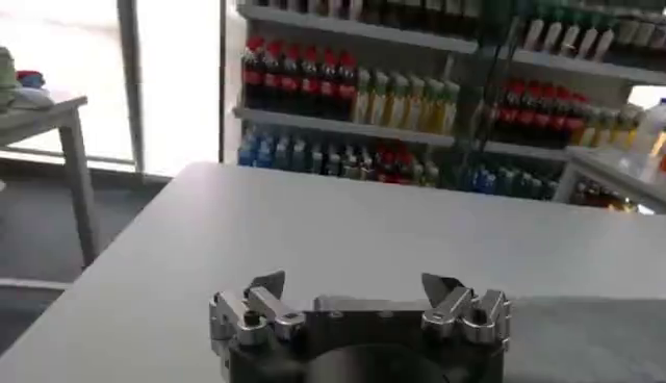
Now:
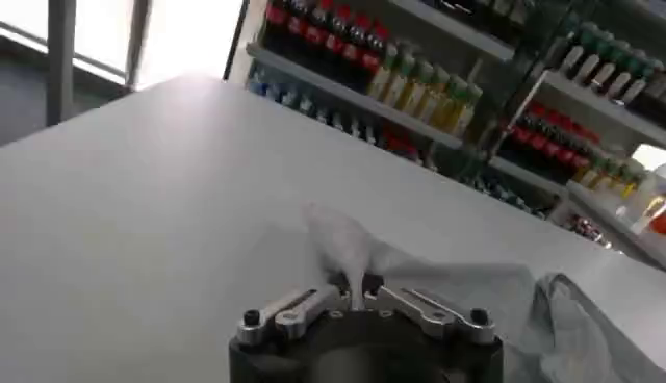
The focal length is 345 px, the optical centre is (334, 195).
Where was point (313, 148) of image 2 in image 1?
[308, 203]
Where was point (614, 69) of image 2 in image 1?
[579, 29]
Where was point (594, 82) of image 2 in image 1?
[565, 46]
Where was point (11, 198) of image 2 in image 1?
[86, 332]
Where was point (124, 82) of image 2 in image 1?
[134, 169]
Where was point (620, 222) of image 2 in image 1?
[627, 174]
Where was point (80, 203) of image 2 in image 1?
[134, 321]
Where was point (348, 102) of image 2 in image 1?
[337, 133]
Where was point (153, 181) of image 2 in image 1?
[182, 283]
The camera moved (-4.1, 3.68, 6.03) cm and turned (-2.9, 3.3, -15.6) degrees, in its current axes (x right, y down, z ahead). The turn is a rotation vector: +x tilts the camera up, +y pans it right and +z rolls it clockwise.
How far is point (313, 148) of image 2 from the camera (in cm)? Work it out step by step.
Match in image 1: (308, 203)
Lens distortion: small
Without the rotation = (308, 203) rotated by (2.9, -3.3, 15.6) degrees = (289, 176)
Shift in y = 176 − 148 = 28 px
Pixels from centre = 176 − 195 = -19 px
Depth = (focal length × move down − pixels from centre × move ahead) / shift = (345 × 3.68 − (-19) × 6.03) / 28 = (1269.6 − (-114.57)) / 28 = 1384.17 / 28 = 49.4 cm
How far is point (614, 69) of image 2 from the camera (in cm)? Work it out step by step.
Match in image 1: (579, 29)
Lens distortion: small
Without the rotation = (579, 29) rotated by (2.9, -3.3, 15.6) degrees = (591, 83)
Shift in x = 591 − 614 = -23 px
Pixels from centre = 591 − 334 = 257 px
Depth = (focal length × move right − pixels from centre × move ahead) / shift = (345 × (-4.1) − 257 × 6.03) / (-23) = (-1414.5 − 1549.71) / (-23) = -2964.21 / (-23) = 128.9 cm
